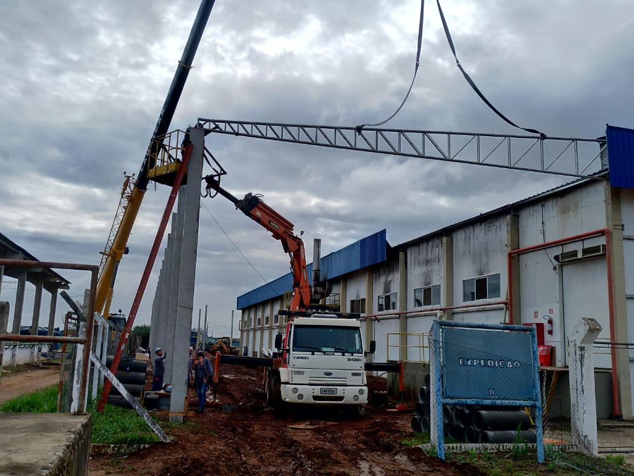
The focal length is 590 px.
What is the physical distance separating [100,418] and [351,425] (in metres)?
6.30

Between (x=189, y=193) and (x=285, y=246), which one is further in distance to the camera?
(x=285, y=246)

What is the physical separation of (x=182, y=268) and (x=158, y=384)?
219 inches

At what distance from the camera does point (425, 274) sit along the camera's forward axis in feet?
82.3

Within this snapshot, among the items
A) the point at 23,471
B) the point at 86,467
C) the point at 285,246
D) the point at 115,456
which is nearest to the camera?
the point at 23,471

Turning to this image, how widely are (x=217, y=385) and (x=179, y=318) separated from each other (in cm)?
1288

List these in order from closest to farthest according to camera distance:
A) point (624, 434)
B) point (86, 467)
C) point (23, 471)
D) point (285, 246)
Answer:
point (23, 471)
point (86, 467)
point (624, 434)
point (285, 246)

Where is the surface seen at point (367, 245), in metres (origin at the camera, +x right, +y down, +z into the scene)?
(2.53, 0.40, 30.15)

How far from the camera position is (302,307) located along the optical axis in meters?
20.7

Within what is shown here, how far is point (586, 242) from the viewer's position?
16.8 metres

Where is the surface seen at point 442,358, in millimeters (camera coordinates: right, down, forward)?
(2202, 2131, 10545)

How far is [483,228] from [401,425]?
8838 mm

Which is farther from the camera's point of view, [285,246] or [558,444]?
[285,246]

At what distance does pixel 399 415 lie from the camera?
703 inches

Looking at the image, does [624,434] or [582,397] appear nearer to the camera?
[582,397]

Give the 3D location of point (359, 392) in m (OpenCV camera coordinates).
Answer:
(1.17, 4.24, 16.32)

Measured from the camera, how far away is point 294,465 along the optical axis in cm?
1000

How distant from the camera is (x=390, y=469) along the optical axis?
9864 mm

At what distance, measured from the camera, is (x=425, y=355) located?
81.1ft

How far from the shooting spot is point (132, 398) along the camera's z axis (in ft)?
33.7

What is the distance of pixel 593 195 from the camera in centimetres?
1660

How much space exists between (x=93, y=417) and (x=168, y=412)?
2.27 m

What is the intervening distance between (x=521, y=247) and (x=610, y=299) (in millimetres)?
3951
